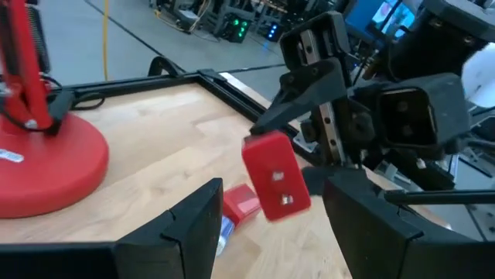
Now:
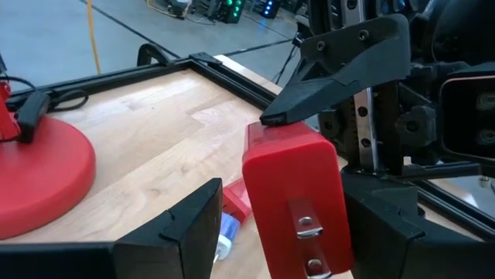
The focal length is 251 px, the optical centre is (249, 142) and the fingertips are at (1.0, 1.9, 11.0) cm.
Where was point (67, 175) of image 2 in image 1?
[85, 167]
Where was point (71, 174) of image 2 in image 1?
[87, 167]
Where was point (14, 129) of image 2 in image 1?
[48, 120]
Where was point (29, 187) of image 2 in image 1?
[50, 174]
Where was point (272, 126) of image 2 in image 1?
[257, 134]
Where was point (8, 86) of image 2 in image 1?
[49, 84]
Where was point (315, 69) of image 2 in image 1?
[289, 95]
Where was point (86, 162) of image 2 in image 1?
[101, 157]
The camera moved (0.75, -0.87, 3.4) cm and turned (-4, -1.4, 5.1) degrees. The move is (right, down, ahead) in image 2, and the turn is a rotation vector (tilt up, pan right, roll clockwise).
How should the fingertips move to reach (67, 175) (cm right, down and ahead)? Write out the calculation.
In image 1: (85, 167)
Lens distortion: small
Corrected for the turn = (85, 167) rotated by (4, 1.4, -5.1) degrees = (97, 163)
Parallax in x = 97 - 67 = 30 px
Pixels from centre = 97 - 249 = -152 px
Depth = (focal length * move right - pixels from centre * move ahead) / parallax = (251 * 0.75 - (-152) * 3.4) / 30 = (188.25 - (-516.8)) / 30 = 705.05 / 30 = 23.5 cm
Right of the camera ≈ -17.2 cm
Down from the camera ≈ 3.2 cm
Offset = (right, down, depth) - fingertips = (-17.2, 3.2, 23.5) - (1.0, 1.9, 11.0) = (-18.2, 1.3, 12.5) cm
Between the fingers? no
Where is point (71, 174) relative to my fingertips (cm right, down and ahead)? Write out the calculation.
In image 1: (87, 167)
Lens distortion: small
Corrected for the turn = (87, 167) rotated by (4, 1.4, -5.1) degrees = (99, 163)
Parallax in x = 99 - 71 = 28 px
Pixels from centre = 99 - 249 = -150 px
Depth = (focal length * move right - pixels from centre * move ahead) / parallax = (251 * 0.75 - (-150) * 3.4) / 28 = (188.25 - (-510)) / 28 = 698.25 / 28 = 24.9 cm
Right of the camera ≈ -17.9 cm
Down from the camera ≈ 3.3 cm
Offset = (right, down, depth) - fingertips = (-17.9, 3.3, 24.9) - (1.0, 1.9, 11.0) = (-18.9, 1.4, 13.9) cm
Between the fingers? no
